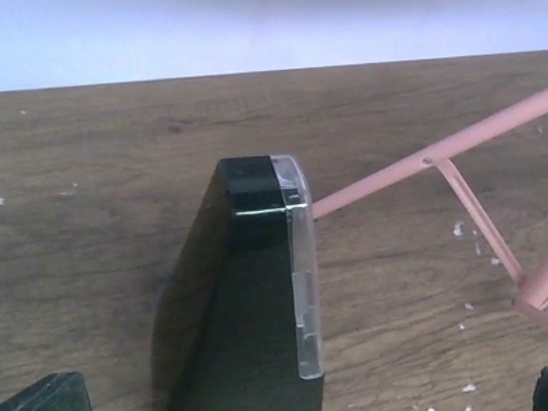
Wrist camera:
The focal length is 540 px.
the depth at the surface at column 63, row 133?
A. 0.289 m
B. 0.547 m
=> B
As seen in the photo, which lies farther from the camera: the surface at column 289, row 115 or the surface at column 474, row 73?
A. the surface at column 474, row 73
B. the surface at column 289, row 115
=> A
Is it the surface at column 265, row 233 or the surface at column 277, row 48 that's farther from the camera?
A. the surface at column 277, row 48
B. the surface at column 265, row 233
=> A
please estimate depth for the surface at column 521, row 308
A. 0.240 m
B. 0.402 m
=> B
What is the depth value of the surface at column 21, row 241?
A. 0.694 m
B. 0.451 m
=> B
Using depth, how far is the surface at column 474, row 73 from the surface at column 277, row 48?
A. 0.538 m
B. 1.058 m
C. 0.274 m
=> C
